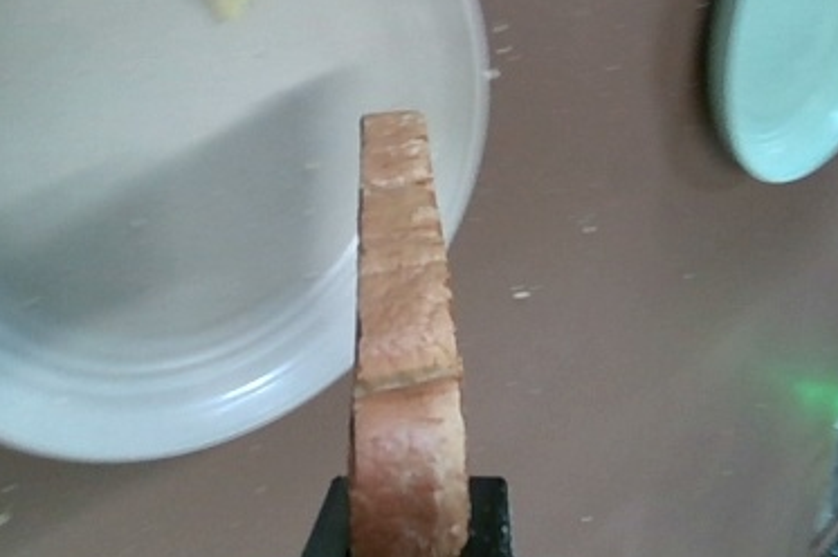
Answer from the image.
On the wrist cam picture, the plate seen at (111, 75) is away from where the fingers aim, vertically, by 9.0 centimetres up.
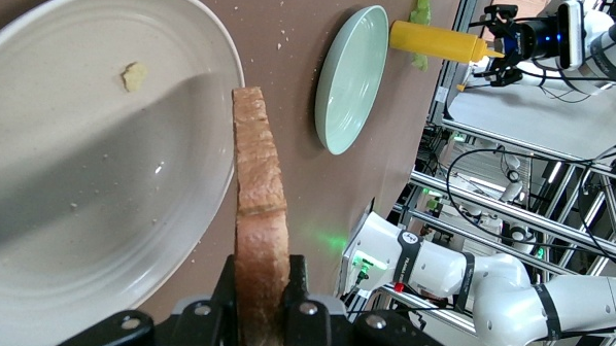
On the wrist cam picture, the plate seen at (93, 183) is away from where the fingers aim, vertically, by 2.6 centimetres up.
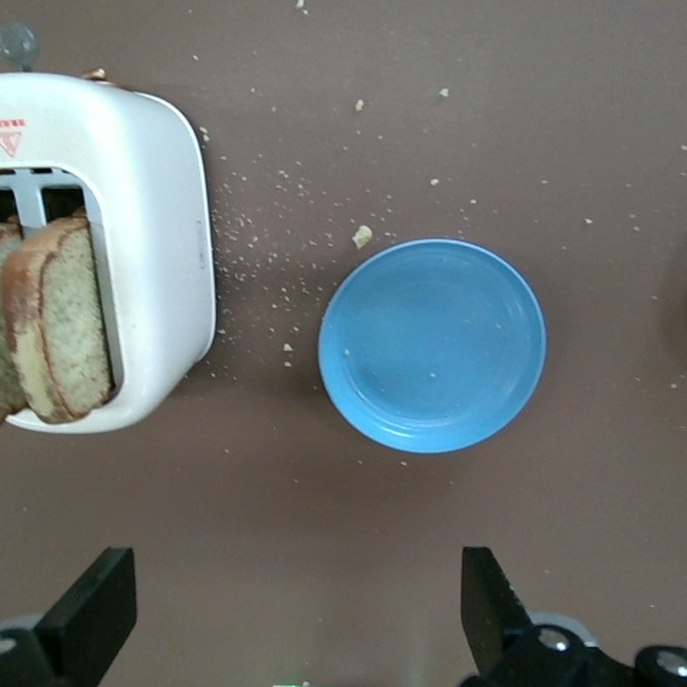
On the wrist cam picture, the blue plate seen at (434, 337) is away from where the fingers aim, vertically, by 4.4 centimetres up.
